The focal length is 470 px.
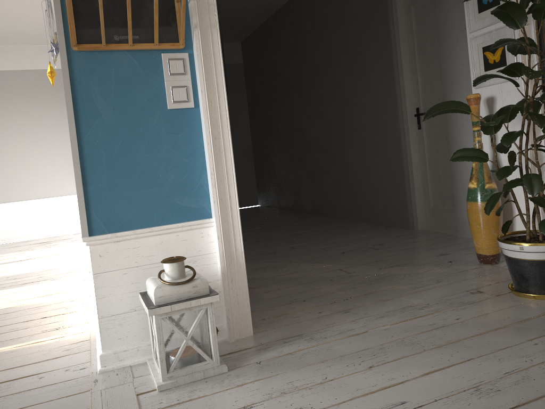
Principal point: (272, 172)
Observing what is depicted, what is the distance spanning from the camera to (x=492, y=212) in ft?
9.89

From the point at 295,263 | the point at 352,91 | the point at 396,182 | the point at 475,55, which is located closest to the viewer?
the point at 475,55

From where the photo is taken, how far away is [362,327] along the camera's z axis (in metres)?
2.24

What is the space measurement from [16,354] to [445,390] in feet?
6.77

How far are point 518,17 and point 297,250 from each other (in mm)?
2547

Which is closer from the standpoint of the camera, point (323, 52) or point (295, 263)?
point (295, 263)

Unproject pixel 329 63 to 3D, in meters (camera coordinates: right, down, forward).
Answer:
(0.69, -1.31, 5.69)

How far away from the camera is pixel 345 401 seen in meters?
1.60

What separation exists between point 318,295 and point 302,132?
4.02 m

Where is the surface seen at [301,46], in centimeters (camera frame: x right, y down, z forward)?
(39, -169, 634)

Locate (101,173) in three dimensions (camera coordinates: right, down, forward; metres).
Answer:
(-0.76, 0.01, 2.08)

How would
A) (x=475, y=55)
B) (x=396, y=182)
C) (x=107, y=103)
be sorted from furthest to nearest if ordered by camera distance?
(x=396, y=182) → (x=475, y=55) → (x=107, y=103)

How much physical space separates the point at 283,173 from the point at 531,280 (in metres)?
5.19

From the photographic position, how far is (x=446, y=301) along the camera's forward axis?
2.47 meters

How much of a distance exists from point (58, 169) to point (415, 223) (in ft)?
18.5

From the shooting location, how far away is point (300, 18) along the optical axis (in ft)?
20.6

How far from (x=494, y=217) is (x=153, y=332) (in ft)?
7.30

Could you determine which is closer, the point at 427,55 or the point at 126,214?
the point at 126,214

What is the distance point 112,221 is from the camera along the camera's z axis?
6.88 ft

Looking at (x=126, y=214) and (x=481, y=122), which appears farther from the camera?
(x=481, y=122)

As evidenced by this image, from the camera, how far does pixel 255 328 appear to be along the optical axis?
2383 millimetres

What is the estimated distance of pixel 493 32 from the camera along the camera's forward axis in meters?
3.13

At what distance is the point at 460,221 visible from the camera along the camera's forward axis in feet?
13.5
